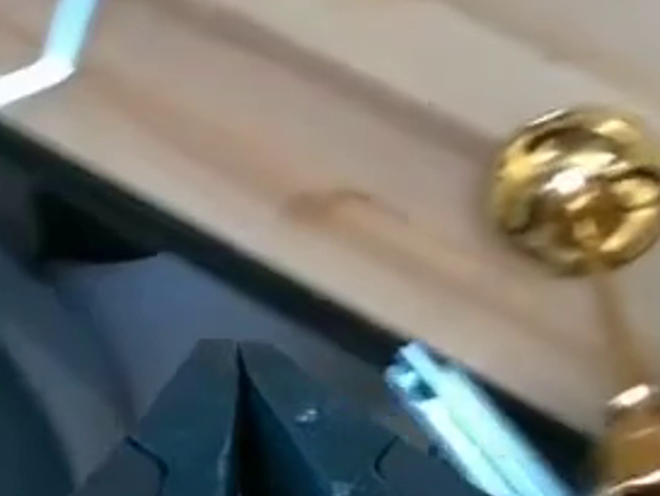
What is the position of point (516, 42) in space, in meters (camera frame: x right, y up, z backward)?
(0.070, 0.080, -0.320)

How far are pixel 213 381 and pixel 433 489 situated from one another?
2.9cm

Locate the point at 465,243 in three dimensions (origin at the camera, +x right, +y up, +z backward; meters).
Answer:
(0.055, 0.002, -0.350)

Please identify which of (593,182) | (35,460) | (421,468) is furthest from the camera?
(35,460)

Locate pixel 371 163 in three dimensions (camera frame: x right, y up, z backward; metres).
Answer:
(0.016, 0.036, -0.342)

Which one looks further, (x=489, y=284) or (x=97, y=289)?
(x=97, y=289)

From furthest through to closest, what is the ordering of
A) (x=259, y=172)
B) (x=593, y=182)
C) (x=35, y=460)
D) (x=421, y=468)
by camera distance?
(x=35, y=460), (x=259, y=172), (x=593, y=182), (x=421, y=468)

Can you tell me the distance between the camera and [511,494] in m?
0.325

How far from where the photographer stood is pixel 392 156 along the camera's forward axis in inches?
13.35

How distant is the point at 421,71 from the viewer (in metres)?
0.325

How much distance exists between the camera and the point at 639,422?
0.179 metres

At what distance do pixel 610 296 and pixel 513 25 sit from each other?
0.118 m

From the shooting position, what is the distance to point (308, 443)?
7.5 centimetres

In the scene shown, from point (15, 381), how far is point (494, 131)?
0.401 meters

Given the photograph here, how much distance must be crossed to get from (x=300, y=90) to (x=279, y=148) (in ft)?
0.090

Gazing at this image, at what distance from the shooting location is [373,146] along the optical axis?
339mm

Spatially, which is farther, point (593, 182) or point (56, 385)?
point (56, 385)

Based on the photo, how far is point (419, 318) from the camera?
0.366 metres

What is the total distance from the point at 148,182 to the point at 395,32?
129 mm

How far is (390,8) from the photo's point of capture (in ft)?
1.041

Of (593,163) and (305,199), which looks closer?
(593,163)

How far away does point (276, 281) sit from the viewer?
14.58 inches
